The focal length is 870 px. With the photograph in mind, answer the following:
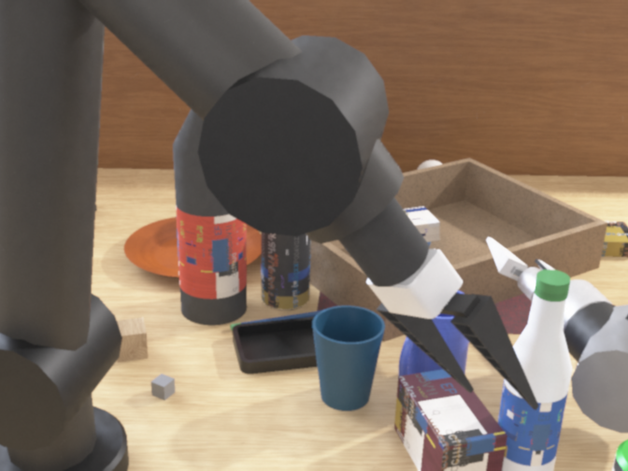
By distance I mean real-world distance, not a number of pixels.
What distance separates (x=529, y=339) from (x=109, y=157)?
1013 mm

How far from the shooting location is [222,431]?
935mm

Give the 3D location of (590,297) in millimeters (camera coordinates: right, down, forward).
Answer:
(304, 68, 955)

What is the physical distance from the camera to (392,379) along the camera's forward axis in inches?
40.47

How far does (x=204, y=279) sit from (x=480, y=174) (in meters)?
0.575

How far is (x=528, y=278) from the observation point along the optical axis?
100.3 cm

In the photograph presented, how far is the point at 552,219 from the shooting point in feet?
4.397

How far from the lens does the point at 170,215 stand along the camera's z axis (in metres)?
1.429

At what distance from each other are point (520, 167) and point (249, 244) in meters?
0.590

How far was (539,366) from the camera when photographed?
0.793 metres

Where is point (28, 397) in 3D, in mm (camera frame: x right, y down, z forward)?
(-248, 141, 756)

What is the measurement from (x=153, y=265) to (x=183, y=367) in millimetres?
248

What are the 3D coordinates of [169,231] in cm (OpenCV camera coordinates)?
(-22.4, -0.7, 135.1)

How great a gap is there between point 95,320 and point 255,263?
480mm

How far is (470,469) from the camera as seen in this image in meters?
0.838

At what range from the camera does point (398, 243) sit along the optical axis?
62.9cm

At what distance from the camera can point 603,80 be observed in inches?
61.03

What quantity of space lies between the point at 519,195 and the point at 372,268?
0.810 metres
